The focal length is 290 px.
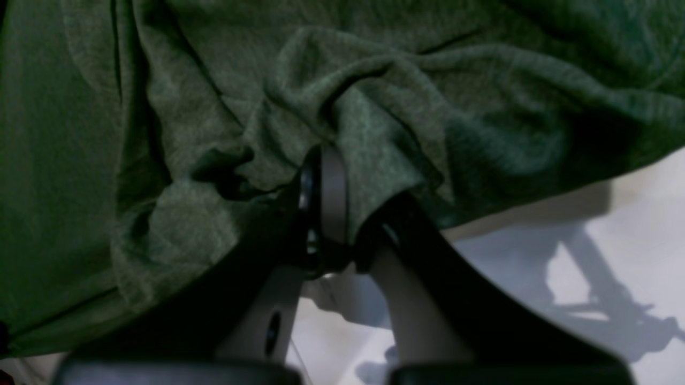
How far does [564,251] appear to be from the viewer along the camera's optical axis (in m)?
0.10

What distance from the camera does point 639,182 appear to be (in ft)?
0.30

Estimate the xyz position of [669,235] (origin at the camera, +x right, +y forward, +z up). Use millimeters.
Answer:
(106, 93, -14)

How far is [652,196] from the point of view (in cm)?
9.1

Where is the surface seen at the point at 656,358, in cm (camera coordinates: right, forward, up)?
(11.6, 10.6, -6.1)

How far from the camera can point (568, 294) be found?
108 millimetres

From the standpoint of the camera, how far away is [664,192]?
0.294 feet

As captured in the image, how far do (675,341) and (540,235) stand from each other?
62 mm

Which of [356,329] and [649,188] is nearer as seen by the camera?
[649,188]

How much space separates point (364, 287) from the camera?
13.1cm

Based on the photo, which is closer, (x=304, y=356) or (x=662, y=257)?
(x=662, y=257)

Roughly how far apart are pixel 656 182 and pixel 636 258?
0.03 meters

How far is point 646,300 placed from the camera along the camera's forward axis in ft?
0.33

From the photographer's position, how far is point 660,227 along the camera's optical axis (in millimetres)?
93

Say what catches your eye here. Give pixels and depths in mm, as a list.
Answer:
- glossy white table (589,279): 104 mm

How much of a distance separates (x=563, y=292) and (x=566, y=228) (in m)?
0.03

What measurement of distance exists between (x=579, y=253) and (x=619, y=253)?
0.45 inches
